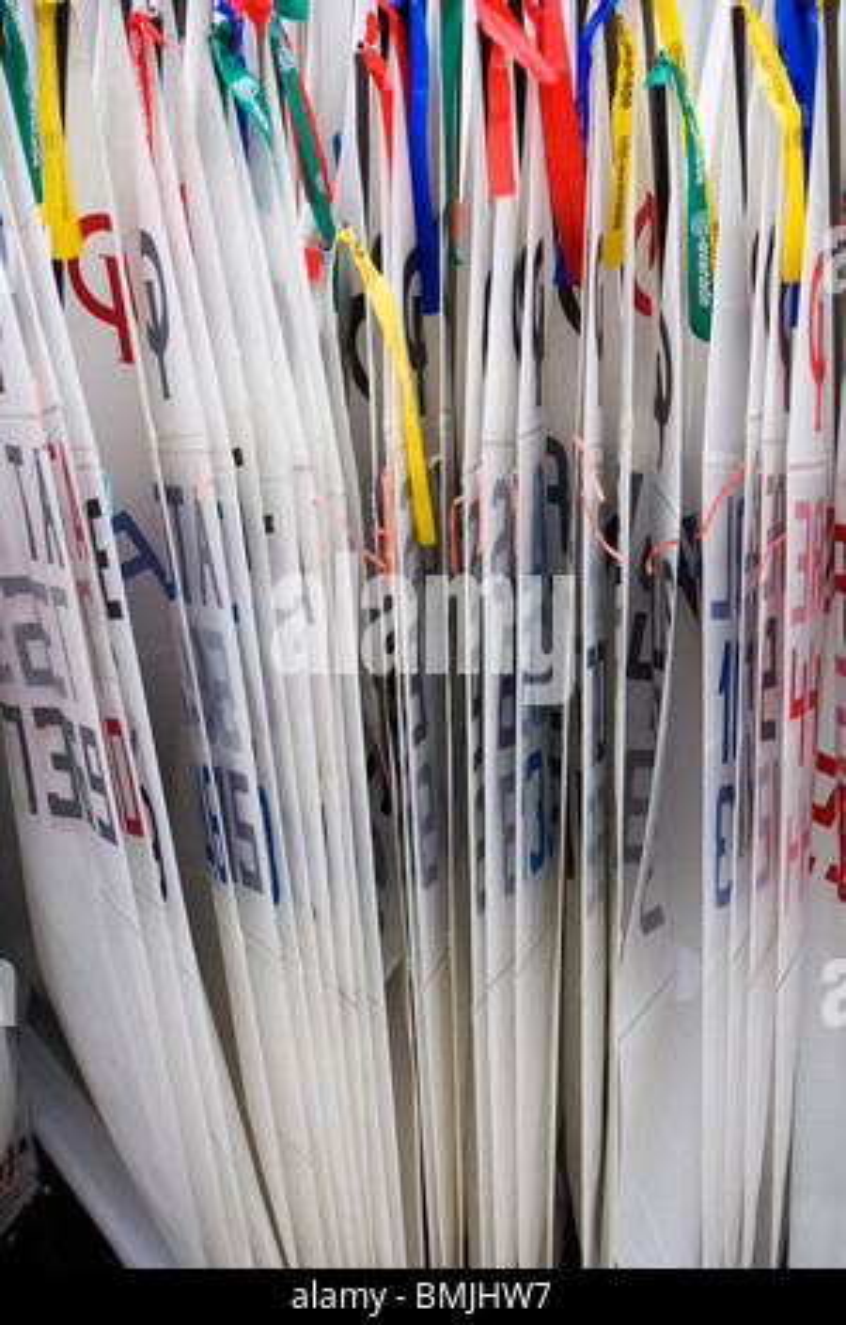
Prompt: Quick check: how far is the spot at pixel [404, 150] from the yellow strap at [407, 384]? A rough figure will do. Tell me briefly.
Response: Approximately 1 foot.

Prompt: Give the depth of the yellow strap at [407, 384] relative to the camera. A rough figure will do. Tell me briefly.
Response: Around 7 feet.

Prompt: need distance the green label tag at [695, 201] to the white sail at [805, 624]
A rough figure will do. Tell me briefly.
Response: About 2 feet apart.

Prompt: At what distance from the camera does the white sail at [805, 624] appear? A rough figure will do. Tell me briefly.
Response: It's 7 feet away.

